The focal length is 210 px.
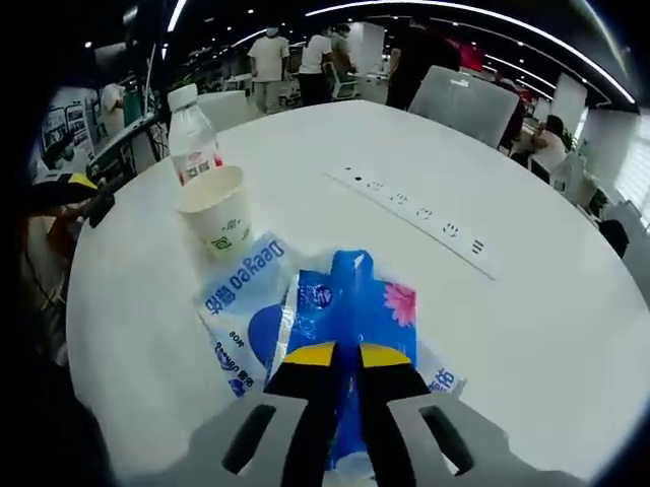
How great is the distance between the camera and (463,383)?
13.7 centimetres

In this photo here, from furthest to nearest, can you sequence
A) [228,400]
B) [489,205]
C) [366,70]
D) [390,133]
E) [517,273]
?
1. [366,70]
2. [390,133]
3. [489,205]
4. [517,273]
5. [228,400]

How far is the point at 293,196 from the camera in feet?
0.964

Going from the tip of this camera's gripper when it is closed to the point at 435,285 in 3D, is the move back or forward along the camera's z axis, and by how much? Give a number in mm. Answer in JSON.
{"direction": "forward", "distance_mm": 80}

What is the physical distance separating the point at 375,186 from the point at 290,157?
0.176 m

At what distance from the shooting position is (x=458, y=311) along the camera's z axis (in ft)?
0.615

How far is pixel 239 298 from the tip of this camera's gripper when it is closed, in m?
0.109

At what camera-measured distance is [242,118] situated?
168.6 centimetres

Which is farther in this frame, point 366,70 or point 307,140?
point 366,70

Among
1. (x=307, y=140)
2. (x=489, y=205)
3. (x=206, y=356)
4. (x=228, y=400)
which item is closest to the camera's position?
(x=228, y=400)

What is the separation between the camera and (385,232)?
254mm

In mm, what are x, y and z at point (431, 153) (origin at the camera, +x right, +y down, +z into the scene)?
(206, -220, 440)

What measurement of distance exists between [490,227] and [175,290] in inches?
17.04

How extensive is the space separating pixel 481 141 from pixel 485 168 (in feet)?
1.178

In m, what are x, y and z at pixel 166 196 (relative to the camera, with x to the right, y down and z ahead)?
(-0.338, -0.099, 0.301)

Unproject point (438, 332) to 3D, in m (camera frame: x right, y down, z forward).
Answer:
(0.088, 0.078, 0.174)

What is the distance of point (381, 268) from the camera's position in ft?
0.721

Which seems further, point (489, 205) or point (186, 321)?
point (489, 205)

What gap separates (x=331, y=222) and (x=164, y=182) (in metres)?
0.404

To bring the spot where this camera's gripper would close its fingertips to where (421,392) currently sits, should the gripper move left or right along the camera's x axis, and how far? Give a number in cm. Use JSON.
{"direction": "right", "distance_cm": 2.0}

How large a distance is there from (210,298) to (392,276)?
6.93 inches

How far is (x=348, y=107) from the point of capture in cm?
71.8

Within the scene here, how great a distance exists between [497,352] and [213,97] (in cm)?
241.0

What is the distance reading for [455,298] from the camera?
0.197 metres

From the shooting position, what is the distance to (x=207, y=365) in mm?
141

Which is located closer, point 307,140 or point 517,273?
point 517,273

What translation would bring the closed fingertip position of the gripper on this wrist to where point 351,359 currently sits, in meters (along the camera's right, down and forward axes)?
(-0.006, 0.009, -0.015)
